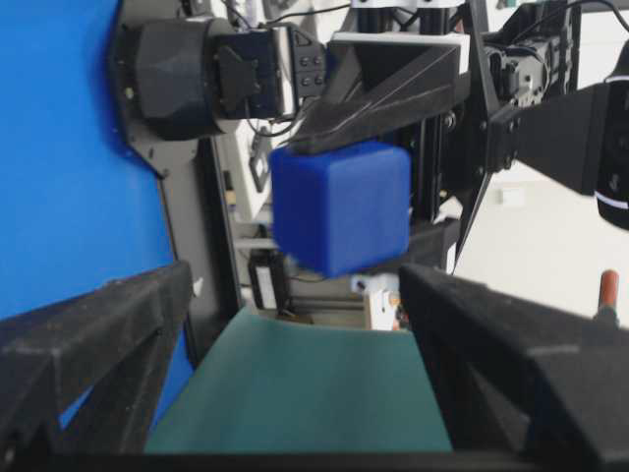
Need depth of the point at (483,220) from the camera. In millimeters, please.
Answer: 2881 mm, roughly.
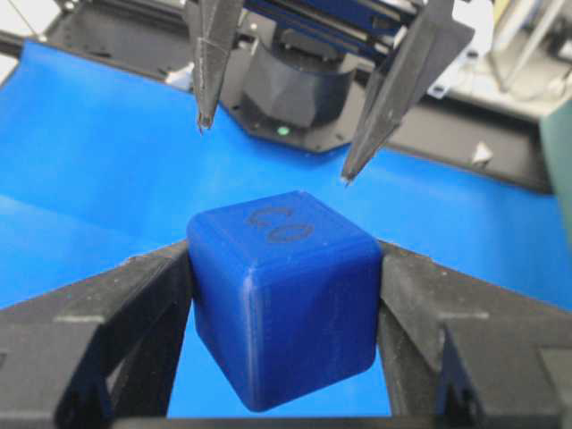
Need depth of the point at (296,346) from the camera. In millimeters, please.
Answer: 135 mm, roughly.
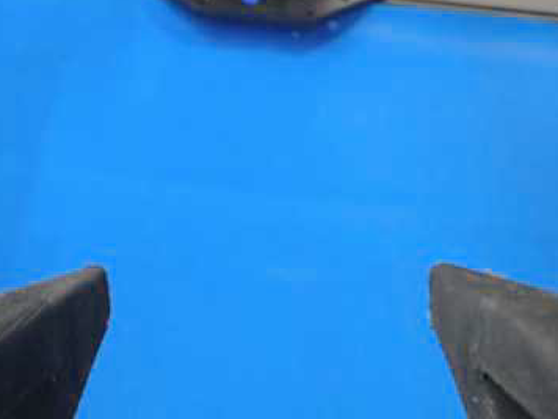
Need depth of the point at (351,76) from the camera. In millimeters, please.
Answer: 710 mm, roughly.
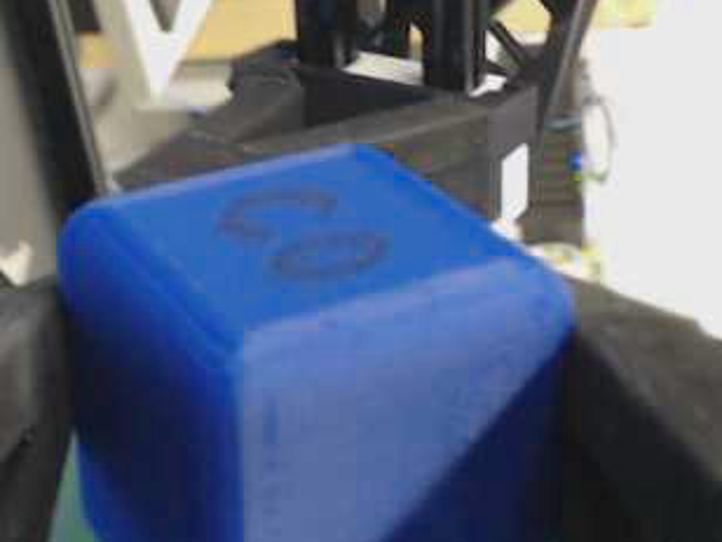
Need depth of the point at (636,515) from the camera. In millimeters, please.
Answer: 115 mm, roughly.
